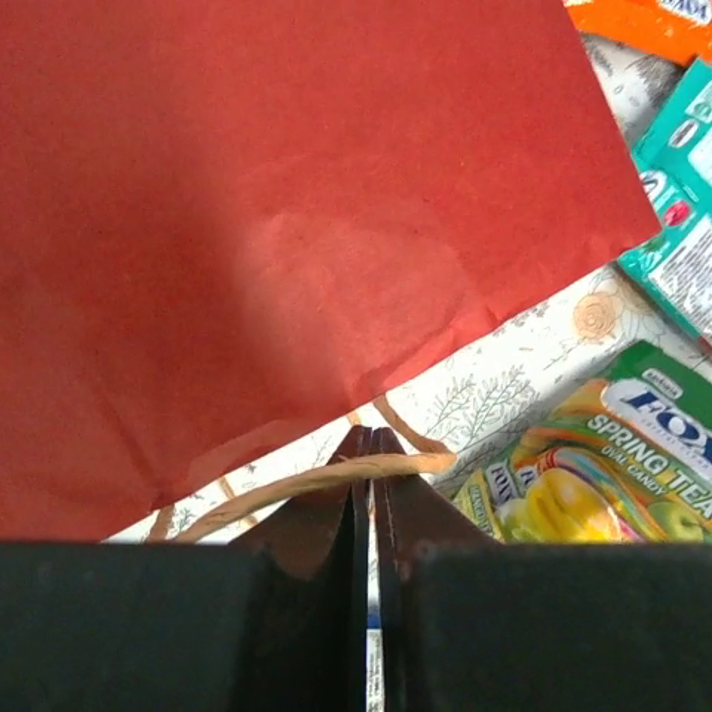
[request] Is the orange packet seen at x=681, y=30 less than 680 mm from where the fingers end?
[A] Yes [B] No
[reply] [A]
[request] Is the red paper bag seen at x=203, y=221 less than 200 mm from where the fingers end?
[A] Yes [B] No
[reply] [A]
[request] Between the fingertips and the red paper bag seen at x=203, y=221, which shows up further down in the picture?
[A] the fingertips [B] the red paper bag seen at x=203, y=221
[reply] [A]
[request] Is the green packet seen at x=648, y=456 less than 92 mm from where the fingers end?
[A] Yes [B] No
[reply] [B]
